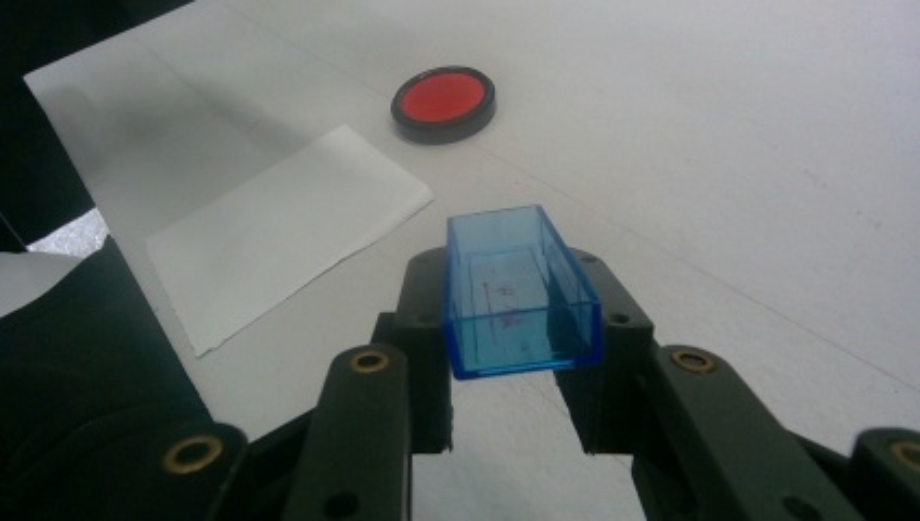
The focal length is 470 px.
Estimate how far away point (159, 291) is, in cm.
25.9
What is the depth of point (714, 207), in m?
0.232
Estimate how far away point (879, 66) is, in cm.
27.4
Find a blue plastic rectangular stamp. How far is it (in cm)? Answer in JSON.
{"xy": [541, 339], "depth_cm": 7.6}
